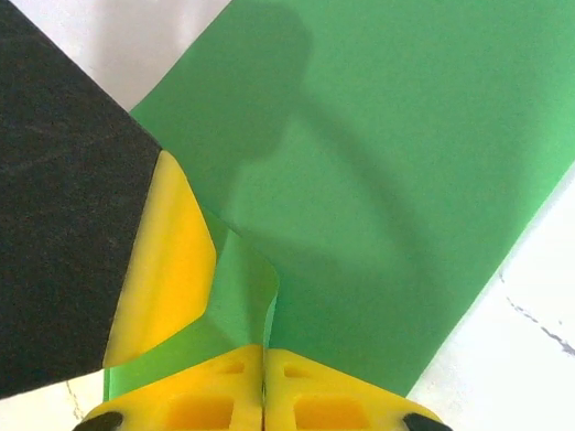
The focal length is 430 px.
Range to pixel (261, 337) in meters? 0.098 m
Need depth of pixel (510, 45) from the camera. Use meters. 0.110 m
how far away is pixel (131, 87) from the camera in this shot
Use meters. 0.122 m
